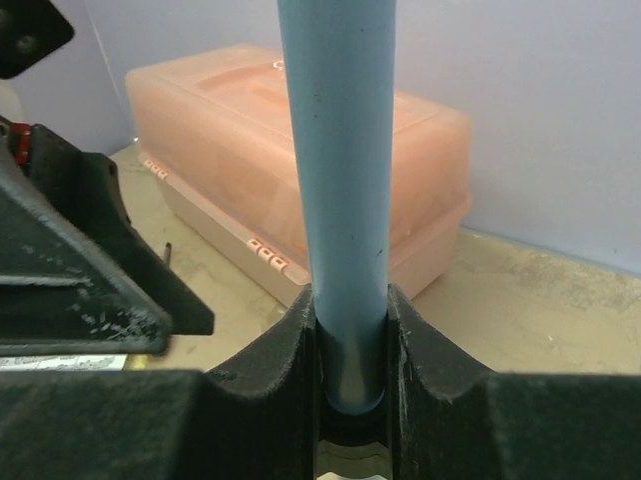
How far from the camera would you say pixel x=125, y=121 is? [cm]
It's 93.2cm away.

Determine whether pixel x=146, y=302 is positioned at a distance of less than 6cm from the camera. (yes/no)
No.

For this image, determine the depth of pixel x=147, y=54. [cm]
Around 79.1cm.

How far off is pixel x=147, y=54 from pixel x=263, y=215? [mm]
It's about 527mm.

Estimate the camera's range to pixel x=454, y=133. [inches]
About 15.7in.

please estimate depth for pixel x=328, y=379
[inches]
That's 4.7in.

